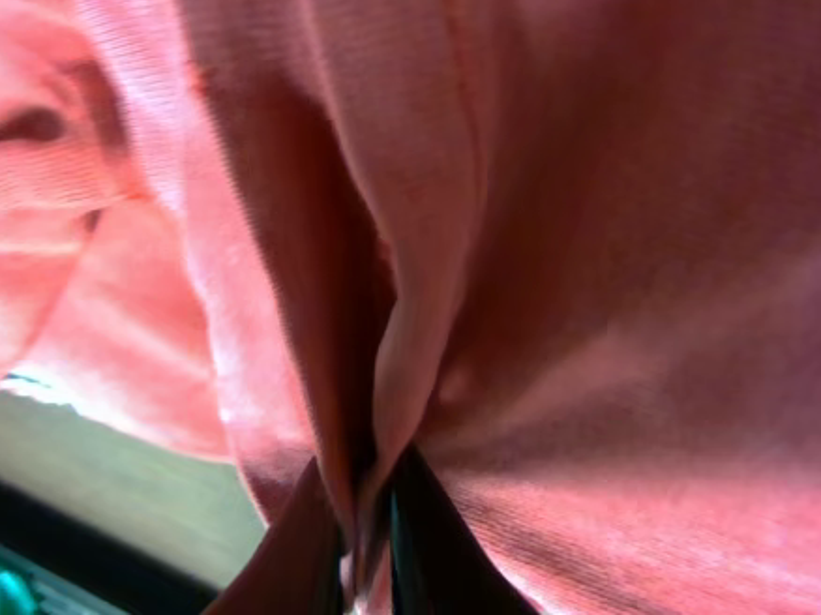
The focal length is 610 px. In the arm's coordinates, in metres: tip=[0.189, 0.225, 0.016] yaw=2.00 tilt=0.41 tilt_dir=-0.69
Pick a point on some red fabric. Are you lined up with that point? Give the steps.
Red fabric: pixel (503, 201)
Spot straight below the gripper: (397, 417)
Offset right in the image ≈ 0.011 m
Offset up in the image ≈ 0.041 m
Image right, in the arm's axes = (cos(yaw), sin(yaw)) = (cos(2.00), sin(2.00)) = (-0.416, 0.909)
Image up, in the arm's axes = (-sin(yaw), cos(yaw)) = (-0.909, -0.416)
Move = offset right × image right + offset up × image up = 0.011 × (-0.416, 0.909) + 0.041 × (-0.909, -0.416) = (-0.042, -0.007) m
New position = tip + move = (0.189, 0.225) + (-0.042, -0.007) = (0.147, 0.218) m
Length of the move = √((-0.042)² + (-0.007)²) = 0.043 m
Lined up (within 0.02 m)? 0.043 ≥ 0.02, so no
